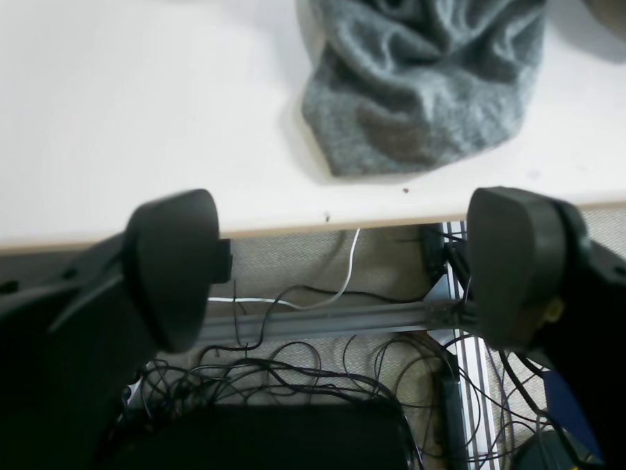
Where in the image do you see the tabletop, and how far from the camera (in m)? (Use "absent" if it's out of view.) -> 72,121, 0.186 m
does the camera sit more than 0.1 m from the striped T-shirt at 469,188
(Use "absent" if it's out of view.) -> absent
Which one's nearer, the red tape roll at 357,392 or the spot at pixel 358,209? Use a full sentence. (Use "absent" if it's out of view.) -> absent
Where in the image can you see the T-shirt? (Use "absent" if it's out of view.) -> 422,85
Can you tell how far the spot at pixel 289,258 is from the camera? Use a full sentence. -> In camera coordinates, the spot at pixel 289,258 has a depth of 0.928 m.
